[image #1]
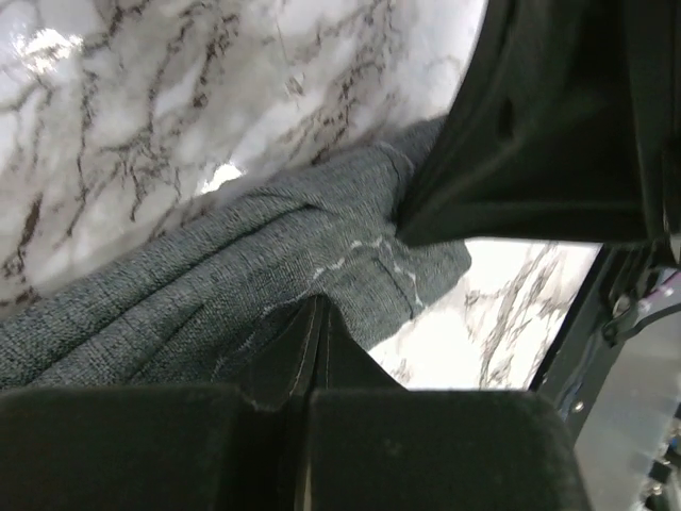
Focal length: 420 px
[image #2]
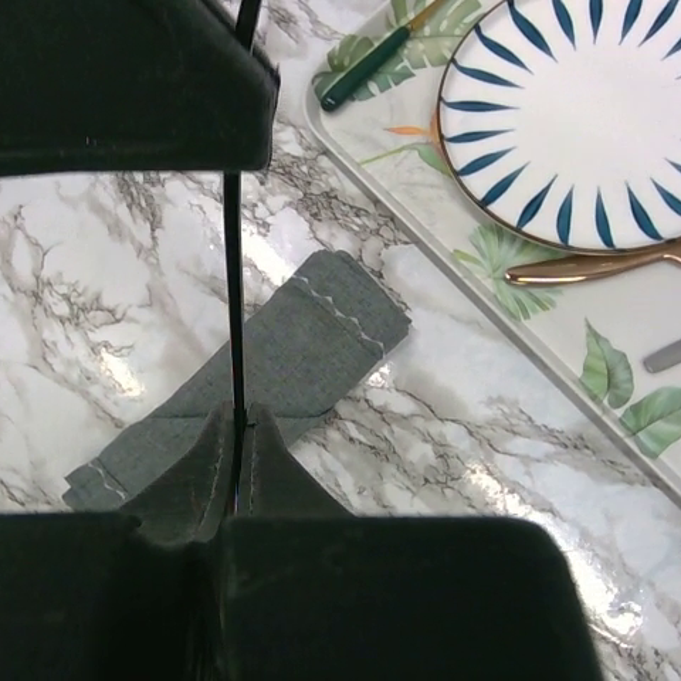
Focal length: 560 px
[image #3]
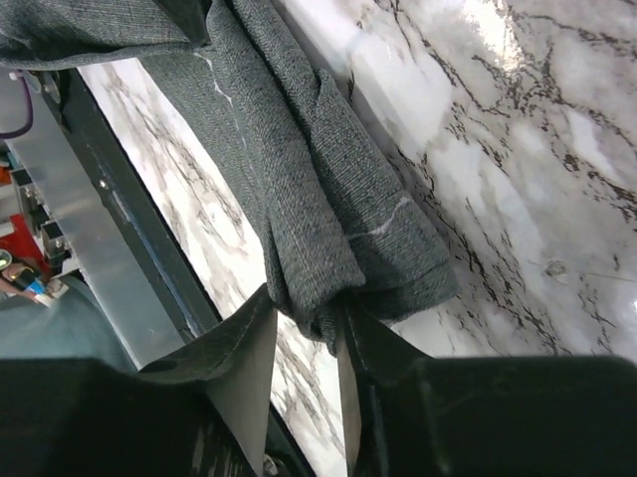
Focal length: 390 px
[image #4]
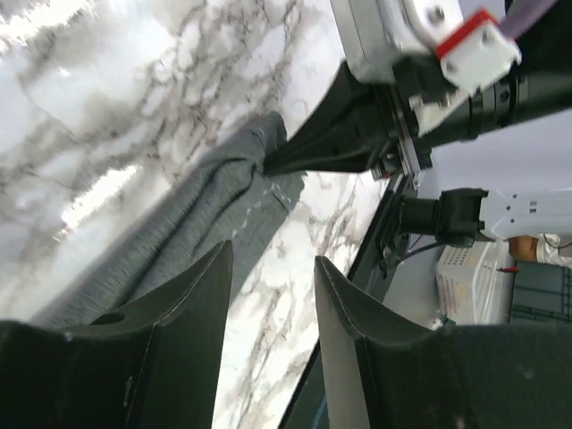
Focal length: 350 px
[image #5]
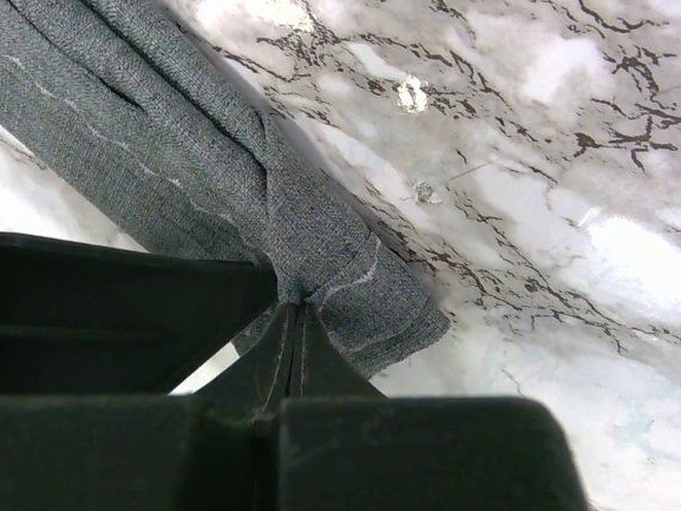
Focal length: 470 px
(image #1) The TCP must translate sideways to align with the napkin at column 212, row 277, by 0.03 m to the left.
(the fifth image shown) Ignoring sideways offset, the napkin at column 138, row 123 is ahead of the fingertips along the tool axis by 0.05 m.
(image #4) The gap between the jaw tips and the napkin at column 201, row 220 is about 0.10 m.
